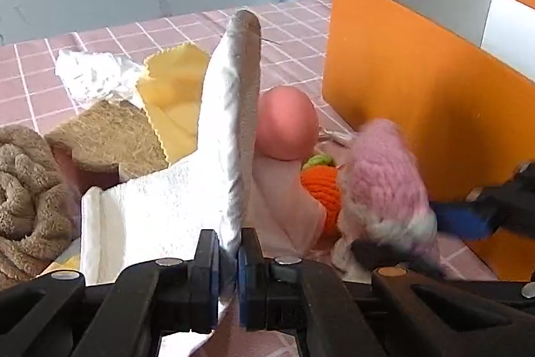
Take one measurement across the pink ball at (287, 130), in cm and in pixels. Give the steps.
True span ≈ 5.3 cm
Endpoints: (285, 162), (291, 86)
Span in the image = sqrt((291 - 285)^2 + (162 - 86)^2) = 76 px
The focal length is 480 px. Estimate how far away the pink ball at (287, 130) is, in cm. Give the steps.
Depth = focal length * true span / span in the image = 480 * 5.3 / 76 = 33.5 cm
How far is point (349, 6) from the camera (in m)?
0.352
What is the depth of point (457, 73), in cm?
25.6
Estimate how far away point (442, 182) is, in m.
0.286
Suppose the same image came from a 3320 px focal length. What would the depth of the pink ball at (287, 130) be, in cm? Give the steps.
Depth = focal length * true span / span in the image = 3320 * 5.3 / 76 = 231.5 cm
